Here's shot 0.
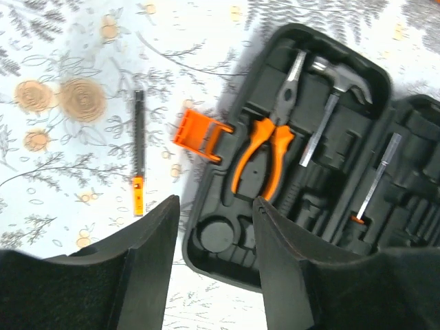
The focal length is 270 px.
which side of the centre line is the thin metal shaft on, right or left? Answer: right
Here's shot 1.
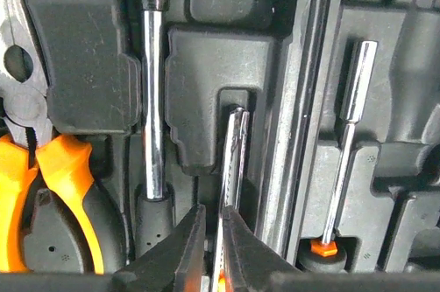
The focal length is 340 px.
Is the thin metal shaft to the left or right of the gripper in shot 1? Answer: left
